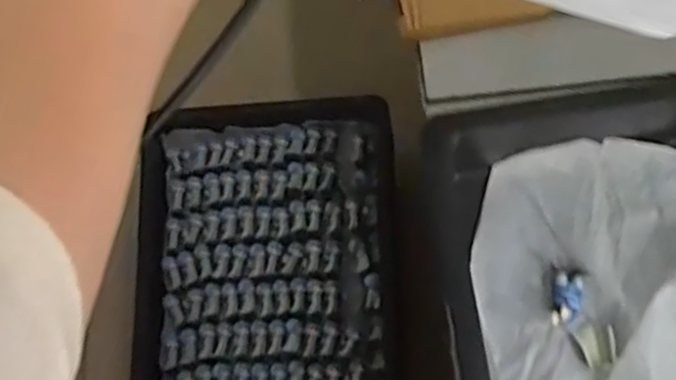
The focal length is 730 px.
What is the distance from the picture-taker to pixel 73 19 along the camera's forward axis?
0.186m

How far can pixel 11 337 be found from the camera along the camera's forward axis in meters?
0.171

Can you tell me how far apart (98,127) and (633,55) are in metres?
0.583

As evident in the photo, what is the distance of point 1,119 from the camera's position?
0.603ft

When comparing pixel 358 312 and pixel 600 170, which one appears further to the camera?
pixel 358 312

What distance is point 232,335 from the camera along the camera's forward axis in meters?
1.141

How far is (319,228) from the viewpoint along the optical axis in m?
1.173

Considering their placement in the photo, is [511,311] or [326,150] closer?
[511,311]

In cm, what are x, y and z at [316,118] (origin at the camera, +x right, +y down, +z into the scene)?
(-3.4, -12.0, 121.8)

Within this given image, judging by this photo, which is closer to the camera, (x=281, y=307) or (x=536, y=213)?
(x=536, y=213)

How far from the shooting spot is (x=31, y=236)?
0.582 feet

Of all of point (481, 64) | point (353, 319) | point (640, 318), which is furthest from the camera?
point (353, 319)

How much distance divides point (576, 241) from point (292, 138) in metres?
0.731

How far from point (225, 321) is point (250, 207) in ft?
0.609

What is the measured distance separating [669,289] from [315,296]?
0.695 meters

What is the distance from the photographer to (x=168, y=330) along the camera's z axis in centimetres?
115.3

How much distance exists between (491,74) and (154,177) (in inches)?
26.06

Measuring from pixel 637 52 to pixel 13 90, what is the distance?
607 millimetres

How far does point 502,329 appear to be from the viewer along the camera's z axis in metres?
0.541

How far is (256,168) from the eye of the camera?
1212 mm

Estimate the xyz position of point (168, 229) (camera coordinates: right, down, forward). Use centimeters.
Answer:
(-27.1, 6.3, 119.6)

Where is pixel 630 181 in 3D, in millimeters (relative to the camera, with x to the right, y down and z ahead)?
(227, -7, 553)

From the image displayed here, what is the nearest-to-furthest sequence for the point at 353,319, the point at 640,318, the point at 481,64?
the point at 640,318
the point at 481,64
the point at 353,319
